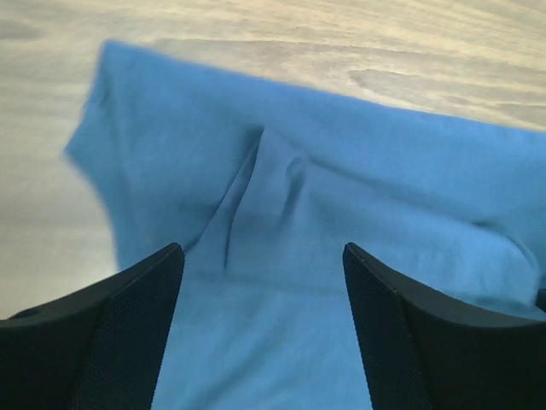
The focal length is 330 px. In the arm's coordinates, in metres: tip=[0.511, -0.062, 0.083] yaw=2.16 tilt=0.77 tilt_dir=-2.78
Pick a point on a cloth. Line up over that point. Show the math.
Cloth: pixel (260, 174)
Spot straight below the gripper: (246, 223)
Gap right in the image ≈ 0.011 m
Gap up in the image ≈ 0.030 m
Image right, in the arm's axes = (cos(yaw), sin(yaw)) = (cos(2.16), sin(2.16)) = (-0.556, 0.831)
Image up, in the arm's axes = (-sin(yaw), cos(yaw)) = (-0.831, -0.556)
Move = gap right × image right + gap up × image up = 0.011 × (-0.556, 0.831) + 0.030 × (-0.831, -0.556) = (-0.031, -0.008) m
Target = tip + move = (0.511, -0.062) + (-0.031, -0.008) = (0.480, -0.070) m
Distance to move = √((-0.031)² + (-0.008)²) = 0.032 m
Lined up before the move (within 0.02 m)? 0.032 ≥ 0.02, so no
